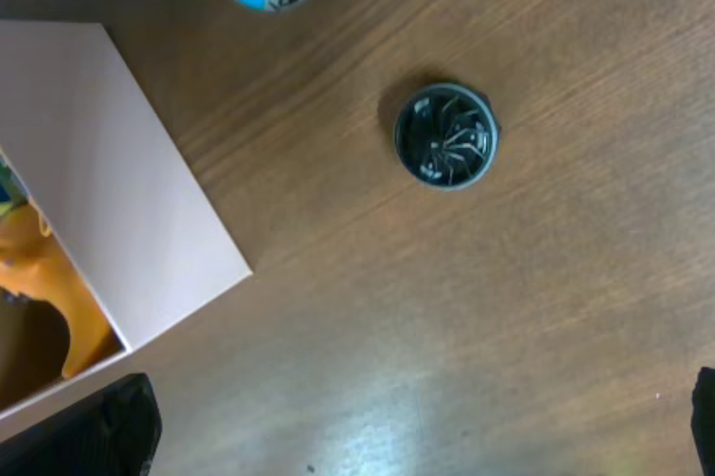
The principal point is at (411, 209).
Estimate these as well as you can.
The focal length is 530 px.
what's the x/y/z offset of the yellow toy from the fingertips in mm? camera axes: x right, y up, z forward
(-226, 0, 216)

